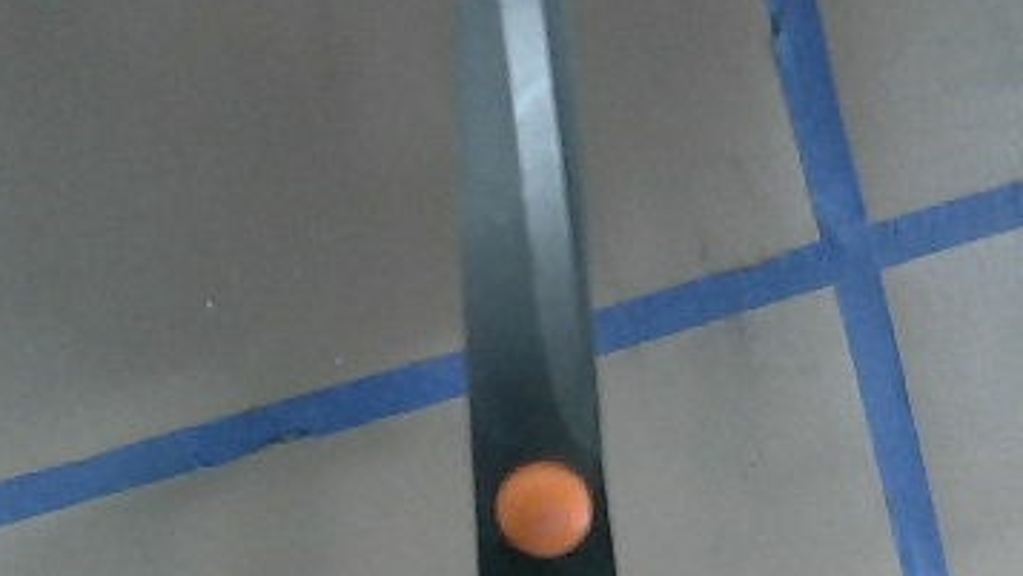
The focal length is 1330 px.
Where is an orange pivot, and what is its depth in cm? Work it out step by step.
Position in the image: (545, 502)
Endpoints: (544, 462), (544, 557)
Size in pixels = 557 - 462 = 95 px
Actual size ≈ 1.0 cm
Depth = focal length · actual size / size in pixels = 1330 · 1.0 / 95 = 14.0 cm
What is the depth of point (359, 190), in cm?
27.4
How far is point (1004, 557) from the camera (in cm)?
29.3
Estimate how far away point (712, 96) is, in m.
0.270
